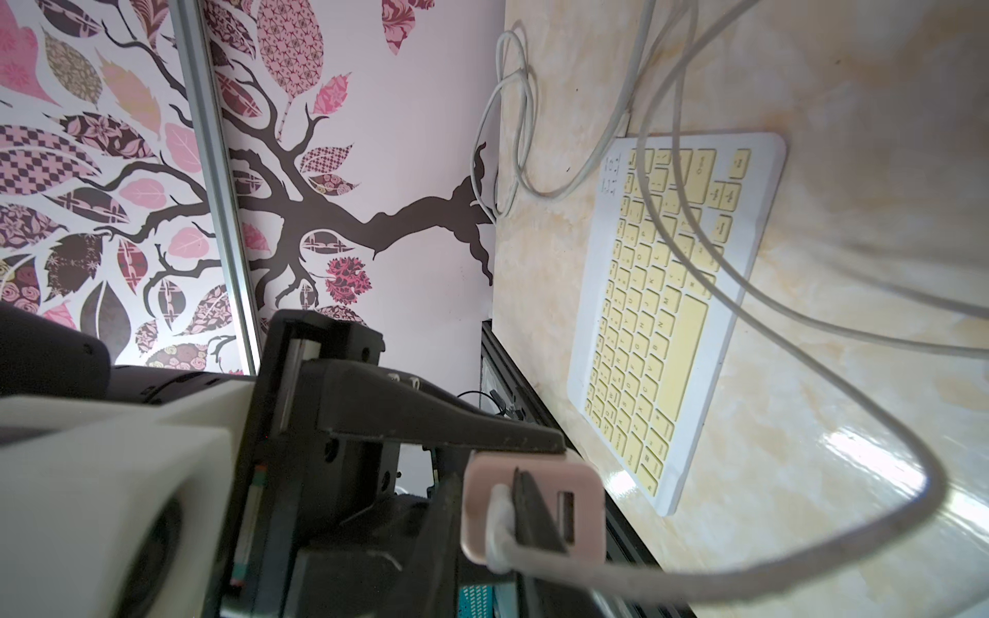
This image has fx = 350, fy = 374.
Q1. What's the approach distance from the fingertips to the yellow keyboard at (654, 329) in cm? Return JSON.
A1. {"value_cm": 15.9}

Q2. What is the depth gap between the gripper fingertips and the pink charger block, along the approach direction only in cm? Return JSON.
A2. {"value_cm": 0.7}

Q3. L/R offset to the yellow keyboard from the tips in cm? Return JSON. Use signs: + is right.
A3. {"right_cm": 12.6}

Q4. Quick one: lateral offset from the jaws to the pink charger block in cm? Return JSON. Count right as positive.
A4. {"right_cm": 2.3}

